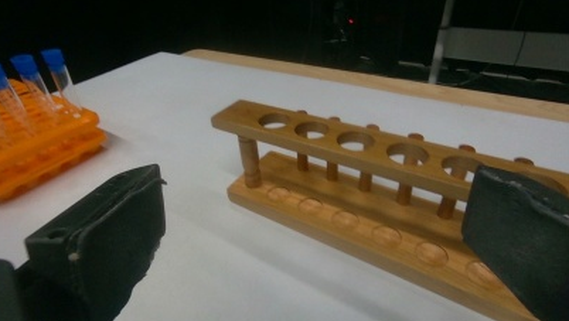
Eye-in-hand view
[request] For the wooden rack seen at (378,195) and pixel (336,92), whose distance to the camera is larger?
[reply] pixel (336,92)
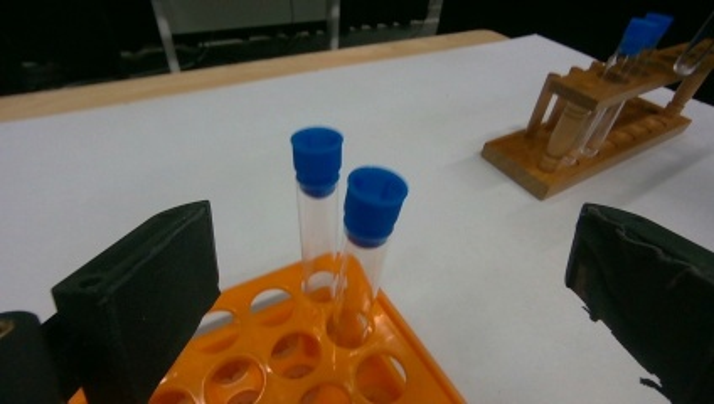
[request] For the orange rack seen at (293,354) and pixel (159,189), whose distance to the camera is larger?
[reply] pixel (159,189)
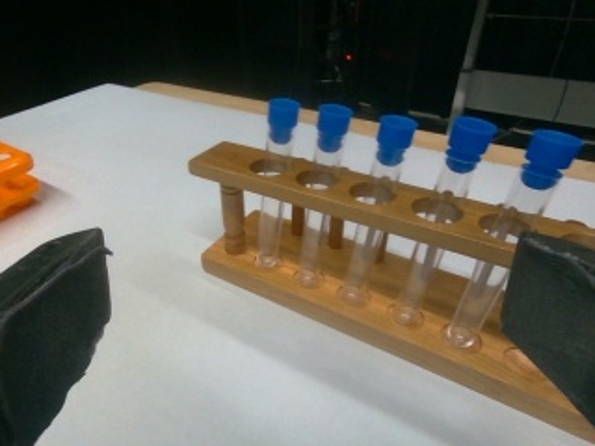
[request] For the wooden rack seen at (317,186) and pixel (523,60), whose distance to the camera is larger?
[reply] pixel (523,60)
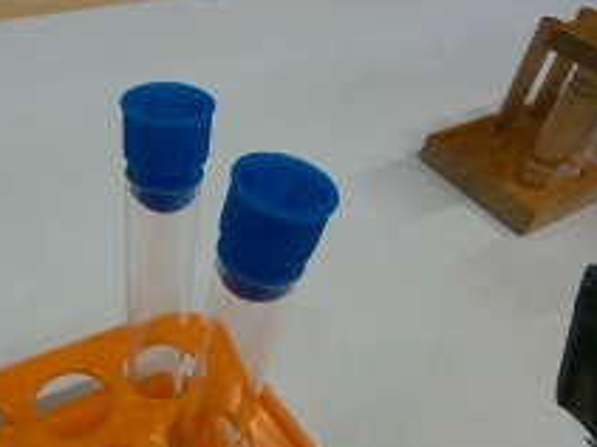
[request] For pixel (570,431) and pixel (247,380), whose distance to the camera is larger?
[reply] pixel (570,431)
